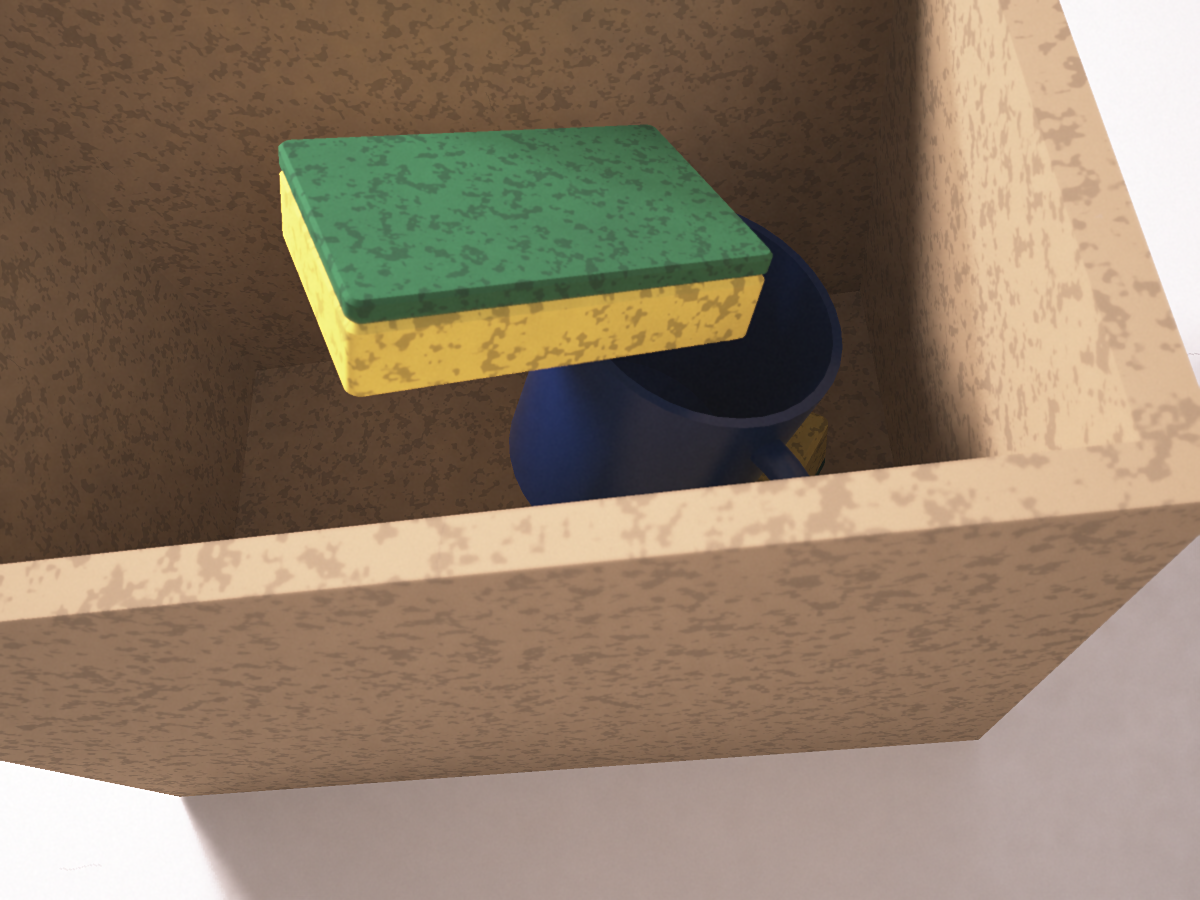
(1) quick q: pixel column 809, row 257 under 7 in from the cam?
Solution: no
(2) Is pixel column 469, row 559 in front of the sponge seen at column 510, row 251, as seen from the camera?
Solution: yes
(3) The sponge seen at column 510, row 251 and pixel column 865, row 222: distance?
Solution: approx 8 in
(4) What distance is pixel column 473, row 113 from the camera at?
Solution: About 13 in.
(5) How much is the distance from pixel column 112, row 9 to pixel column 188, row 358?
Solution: It's about 6 in.
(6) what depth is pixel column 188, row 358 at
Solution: It's roughly 16 in from the lens.
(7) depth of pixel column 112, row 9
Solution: Roughly 11 in.
